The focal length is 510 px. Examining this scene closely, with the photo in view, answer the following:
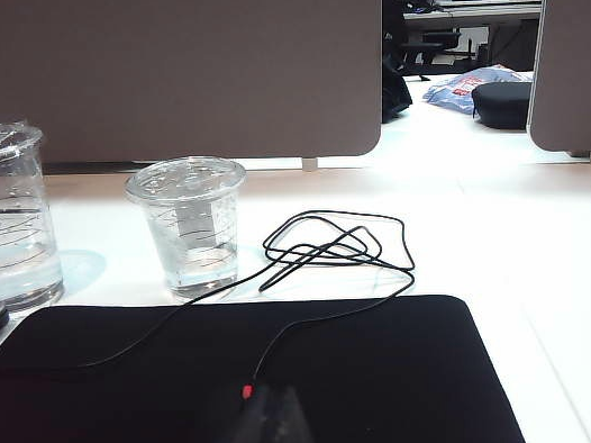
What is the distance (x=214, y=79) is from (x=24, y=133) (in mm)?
300

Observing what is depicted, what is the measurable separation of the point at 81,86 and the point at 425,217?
485mm

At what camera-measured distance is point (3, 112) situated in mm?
732

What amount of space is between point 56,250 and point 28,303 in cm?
5.0

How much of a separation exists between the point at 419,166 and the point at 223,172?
0.393 m

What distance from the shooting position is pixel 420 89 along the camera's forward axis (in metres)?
1.214

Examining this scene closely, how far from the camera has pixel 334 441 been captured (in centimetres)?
30.0

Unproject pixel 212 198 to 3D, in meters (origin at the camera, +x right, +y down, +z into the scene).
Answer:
(-0.065, -0.018, 0.405)

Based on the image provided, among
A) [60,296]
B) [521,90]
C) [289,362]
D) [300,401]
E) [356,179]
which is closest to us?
[300,401]

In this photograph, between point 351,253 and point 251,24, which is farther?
point 251,24

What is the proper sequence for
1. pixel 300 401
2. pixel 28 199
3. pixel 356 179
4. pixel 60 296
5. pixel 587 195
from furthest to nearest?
pixel 356 179 → pixel 587 195 → pixel 60 296 → pixel 28 199 → pixel 300 401

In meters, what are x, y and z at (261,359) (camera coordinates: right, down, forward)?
(-0.024, 0.098, 0.370)

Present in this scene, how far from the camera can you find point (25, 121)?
0.736 metres

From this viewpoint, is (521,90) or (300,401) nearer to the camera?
(300,401)

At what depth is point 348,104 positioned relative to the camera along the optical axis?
0.680 meters

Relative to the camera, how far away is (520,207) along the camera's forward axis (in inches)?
23.20

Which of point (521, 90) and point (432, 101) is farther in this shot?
point (432, 101)

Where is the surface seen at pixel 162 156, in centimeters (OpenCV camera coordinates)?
(-19.0, -9.3, 74.4)

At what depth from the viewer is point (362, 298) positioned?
1.418ft

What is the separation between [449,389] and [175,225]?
0.236 m

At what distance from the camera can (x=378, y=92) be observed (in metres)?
0.670

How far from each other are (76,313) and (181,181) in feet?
0.466

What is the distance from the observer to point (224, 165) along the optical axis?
0.439m
